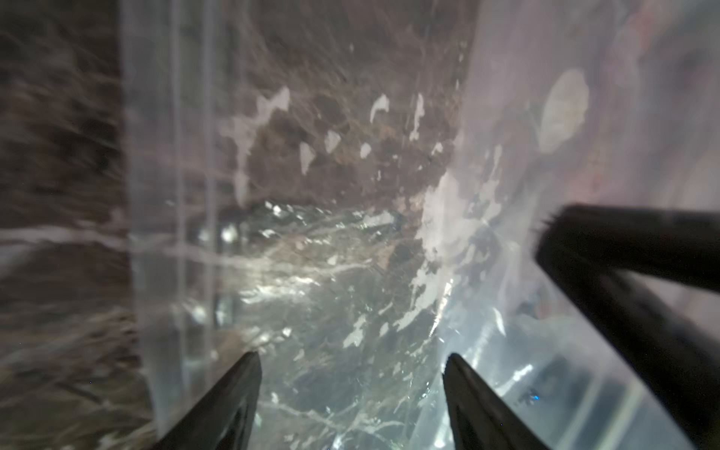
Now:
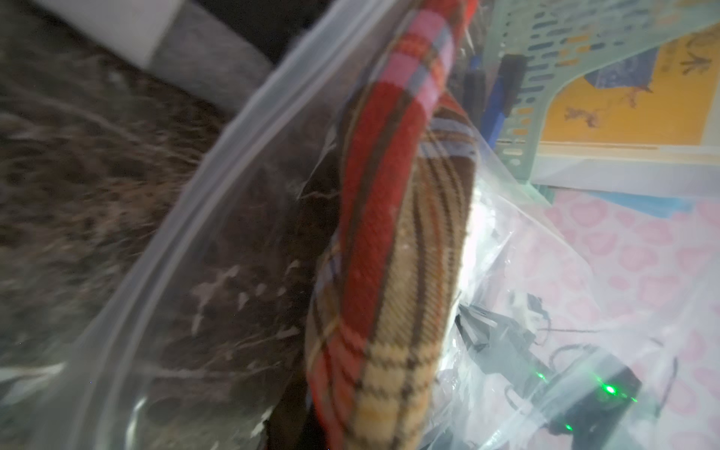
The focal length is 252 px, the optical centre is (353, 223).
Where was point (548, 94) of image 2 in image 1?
out of view
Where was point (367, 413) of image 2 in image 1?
moved
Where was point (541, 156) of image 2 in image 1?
out of view
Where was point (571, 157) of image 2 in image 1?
out of view
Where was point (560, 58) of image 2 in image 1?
out of view
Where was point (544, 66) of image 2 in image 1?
out of view
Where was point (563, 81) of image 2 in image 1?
out of view
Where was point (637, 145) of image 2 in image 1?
out of view
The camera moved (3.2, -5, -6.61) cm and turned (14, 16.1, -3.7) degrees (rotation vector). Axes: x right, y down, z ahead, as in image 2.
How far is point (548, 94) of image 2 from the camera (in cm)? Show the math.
Same point in image 1: out of view, so can't triangulate
Estimated depth ≈ 30.8 cm
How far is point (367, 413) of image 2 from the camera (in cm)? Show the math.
Same point in image 1: it moved, so can't triangulate
Estimated depth ≈ 5.3 cm
